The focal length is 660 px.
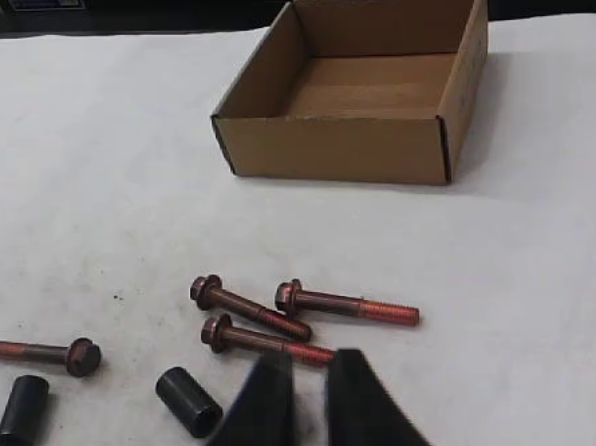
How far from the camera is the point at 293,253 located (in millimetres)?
367

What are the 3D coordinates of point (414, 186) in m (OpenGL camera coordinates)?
(0.068, 0.021, -0.380)

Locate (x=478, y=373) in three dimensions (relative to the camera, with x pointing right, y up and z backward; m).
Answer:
(0.079, -0.065, -0.288)

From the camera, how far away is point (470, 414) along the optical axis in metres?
0.28

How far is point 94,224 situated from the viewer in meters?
0.43

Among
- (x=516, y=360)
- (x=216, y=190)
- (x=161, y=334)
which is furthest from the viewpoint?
(x=216, y=190)

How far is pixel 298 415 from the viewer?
29.7 centimetres

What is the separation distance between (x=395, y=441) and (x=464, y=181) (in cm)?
30.2

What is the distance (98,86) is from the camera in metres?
0.57

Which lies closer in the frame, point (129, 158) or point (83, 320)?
point (83, 320)

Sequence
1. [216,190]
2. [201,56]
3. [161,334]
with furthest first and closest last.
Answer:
[201,56] → [216,190] → [161,334]

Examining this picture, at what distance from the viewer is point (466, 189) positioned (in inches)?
14.45

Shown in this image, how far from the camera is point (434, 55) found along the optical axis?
0.47 meters

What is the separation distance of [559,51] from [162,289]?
0.30 meters

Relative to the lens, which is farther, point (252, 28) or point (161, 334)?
point (252, 28)

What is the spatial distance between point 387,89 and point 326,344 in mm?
213

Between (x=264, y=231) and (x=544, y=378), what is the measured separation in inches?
6.86

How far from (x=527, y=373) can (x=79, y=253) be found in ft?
0.90

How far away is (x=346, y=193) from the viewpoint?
0.39 meters

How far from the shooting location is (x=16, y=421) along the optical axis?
1.037 ft

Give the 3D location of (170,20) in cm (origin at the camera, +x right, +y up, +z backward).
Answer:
(-13.0, 20.6, -66.8)

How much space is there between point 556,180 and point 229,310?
18.8 cm

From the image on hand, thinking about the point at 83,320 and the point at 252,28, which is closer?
the point at 83,320
